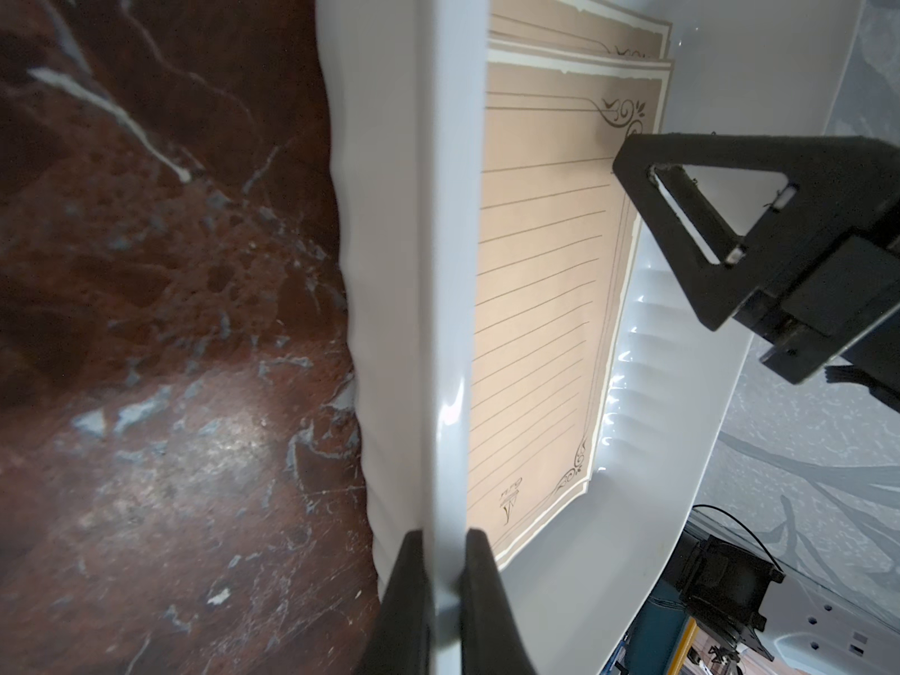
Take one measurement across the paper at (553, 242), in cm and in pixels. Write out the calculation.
Actual size: about 25.4 cm
Edge pixels: (509, 558), (580, 55)
Size in pixels = sqrt((580 - 509)^2 + (558 - 55)^2) = 508 px
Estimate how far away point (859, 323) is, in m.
0.115
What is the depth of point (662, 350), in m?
0.250
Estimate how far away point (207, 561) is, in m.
0.119
